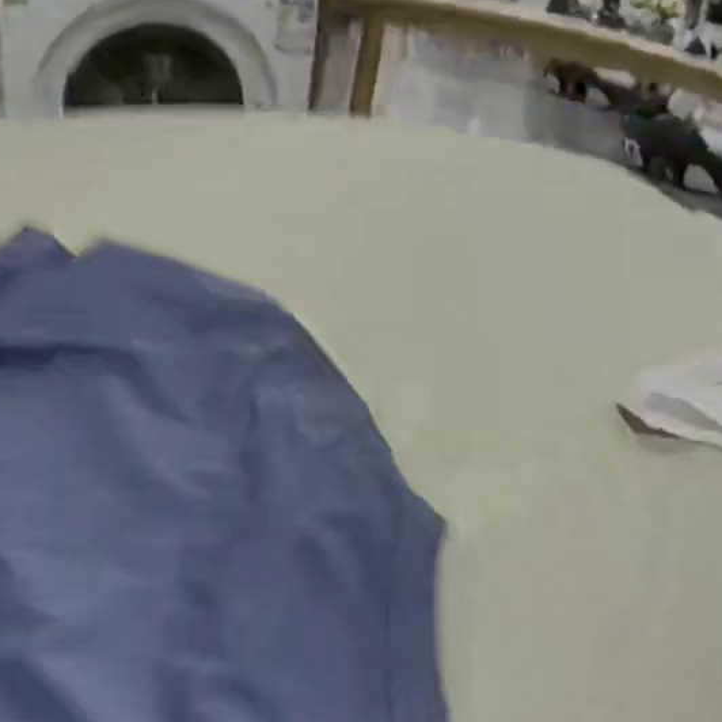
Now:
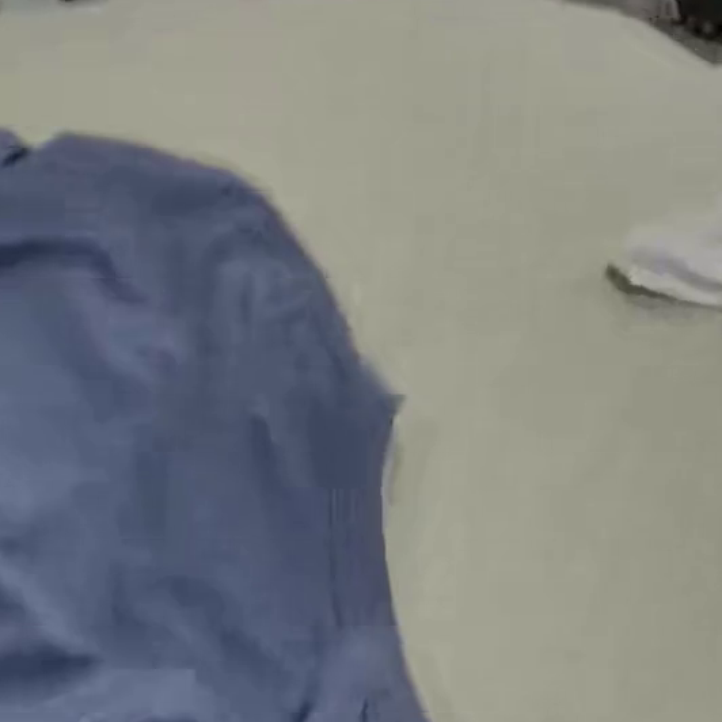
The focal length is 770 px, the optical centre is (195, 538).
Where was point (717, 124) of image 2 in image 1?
[701, 269]
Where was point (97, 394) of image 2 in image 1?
[138, 501]
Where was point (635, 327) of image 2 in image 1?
[647, 463]
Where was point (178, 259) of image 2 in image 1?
[219, 377]
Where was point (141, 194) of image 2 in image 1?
[177, 307]
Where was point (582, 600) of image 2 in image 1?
[618, 719]
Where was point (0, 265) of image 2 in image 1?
[34, 363]
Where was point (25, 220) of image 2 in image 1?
[65, 322]
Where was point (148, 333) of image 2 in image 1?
[188, 445]
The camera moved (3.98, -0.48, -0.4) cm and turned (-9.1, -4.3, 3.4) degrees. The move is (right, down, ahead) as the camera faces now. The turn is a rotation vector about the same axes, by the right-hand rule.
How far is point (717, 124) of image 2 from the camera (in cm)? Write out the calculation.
Match in image 1: (701, 269)
Lens distortion: too large to triangulate
Estimated depth ≈ 52.5 cm
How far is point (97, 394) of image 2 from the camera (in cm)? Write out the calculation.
Match in image 1: (138, 501)
Lens distortion: small
With the camera's turn undone = (138, 501) rotated by (9.1, 4.3, -3.4) degrees = (190, 379)
Disparity in x = 190 - 97 = 93 px
Pixels from centre = 190 - 195 = -5 px
Depth = (focal length × move right - pixels from centre × move ahead) / disparity = (770 × 3.98 - (-5) × (-0.4)) / 93 = (3064.6 - 2) / 93 = 3062.6 / 93 = 32.9 cm
